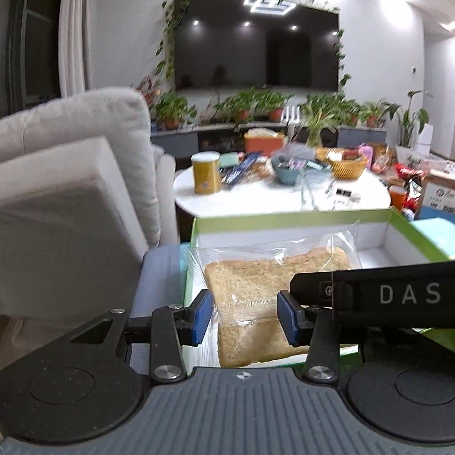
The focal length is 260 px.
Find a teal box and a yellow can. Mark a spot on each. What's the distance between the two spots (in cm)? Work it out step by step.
Teal box: at (447, 238), depth ≈ 37.4 cm
Yellow can: at (205, 173), depth ≈ 76.0 cm
Offset across the image ≈ 51.8 cm
Depth offset = 76.0 − 37.4 = 38.6 cm
Straight-line distance = √(offset across the image² + depth offset²) = √(51.8² + 38.6²) = 64.6 cm
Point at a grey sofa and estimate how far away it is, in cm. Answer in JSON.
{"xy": [51, 175], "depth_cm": 23.1}
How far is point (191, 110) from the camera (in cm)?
204.0
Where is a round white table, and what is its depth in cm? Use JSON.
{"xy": [261, 200], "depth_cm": 75.3}
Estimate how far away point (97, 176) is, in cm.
24.7
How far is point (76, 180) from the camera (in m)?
0.237
